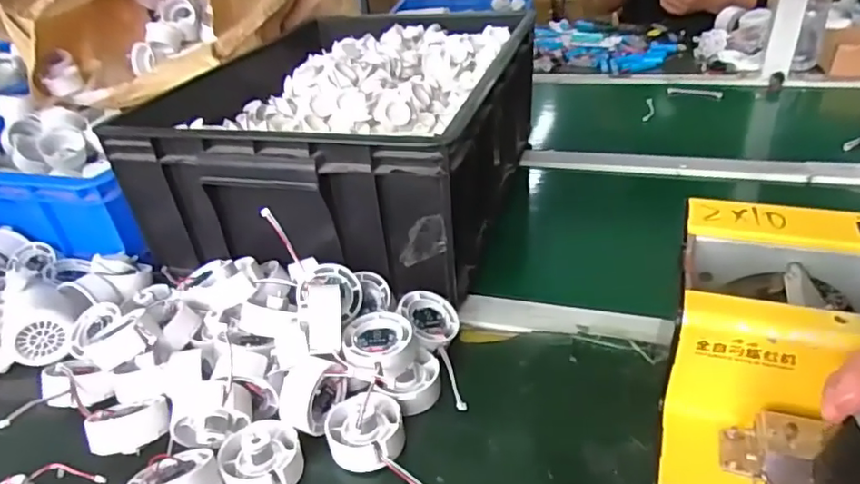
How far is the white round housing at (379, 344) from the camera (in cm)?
44.6
